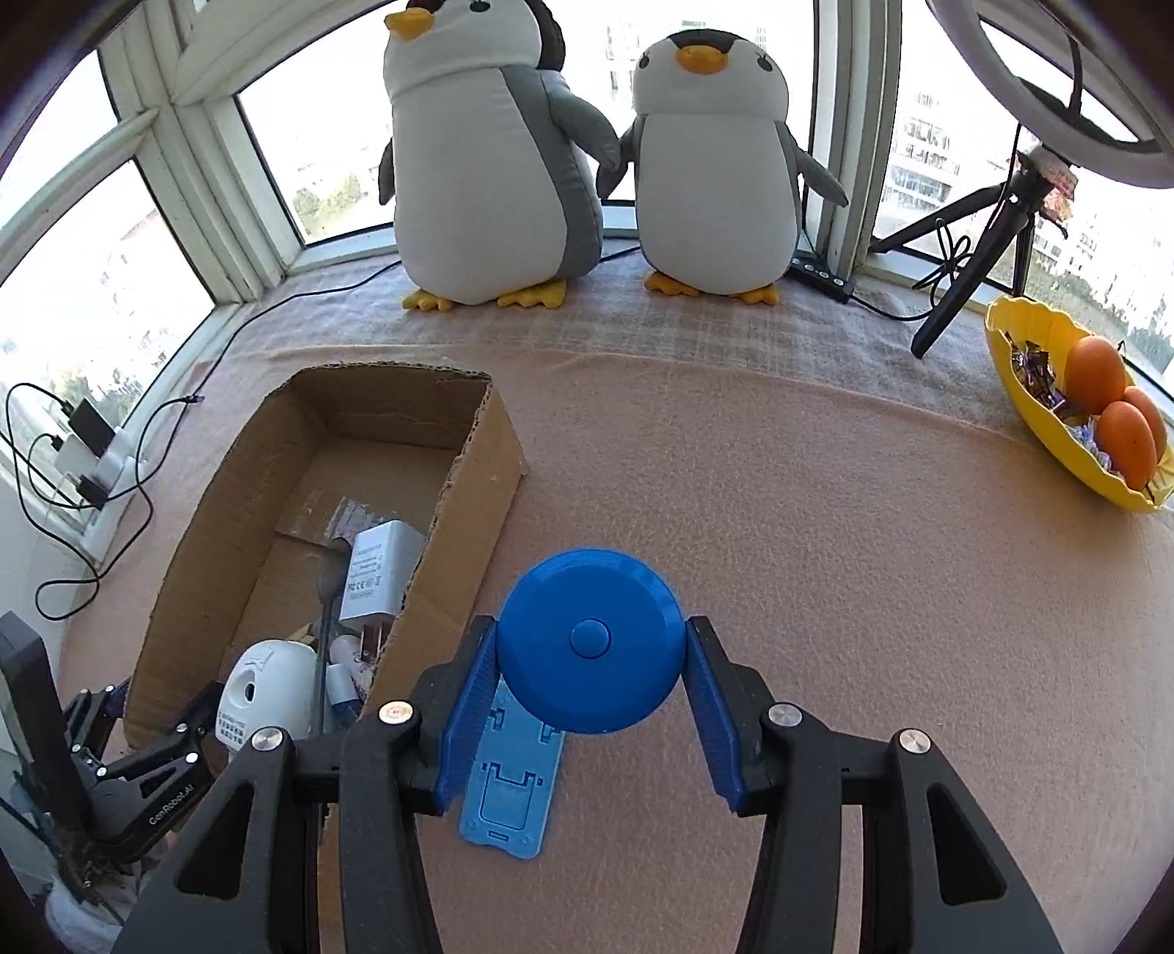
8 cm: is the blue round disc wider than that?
No

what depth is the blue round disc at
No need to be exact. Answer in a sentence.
The blue round disc appears at a camera distance of 10 cm.

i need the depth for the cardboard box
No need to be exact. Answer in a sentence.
The camera's distance to the cardboard box comes out to 27 cm.

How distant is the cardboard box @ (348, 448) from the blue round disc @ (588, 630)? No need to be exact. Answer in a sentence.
As the crow flies, the blue round disc @ (588, 630) to the cardboard box @ (348, 448) is 24 cm.

